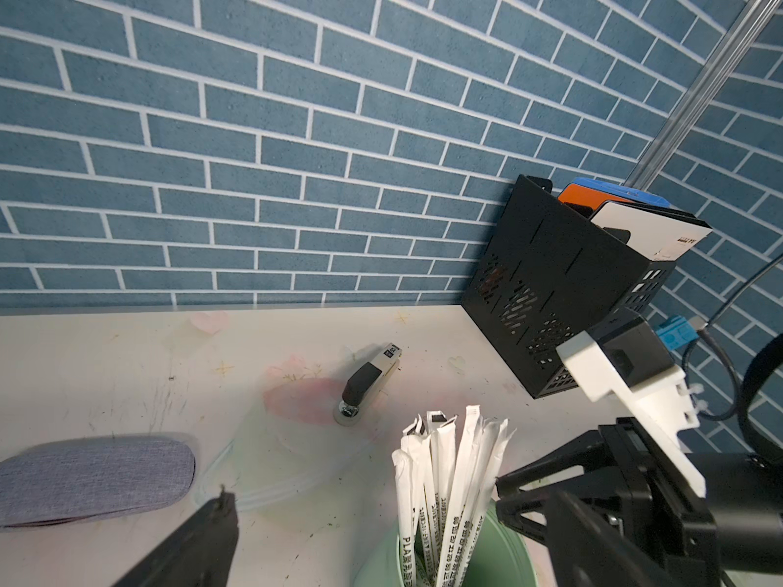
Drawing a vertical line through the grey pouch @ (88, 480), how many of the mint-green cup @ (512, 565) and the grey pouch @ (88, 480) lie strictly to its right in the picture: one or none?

one

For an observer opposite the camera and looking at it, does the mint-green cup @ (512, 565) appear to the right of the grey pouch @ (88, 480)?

no

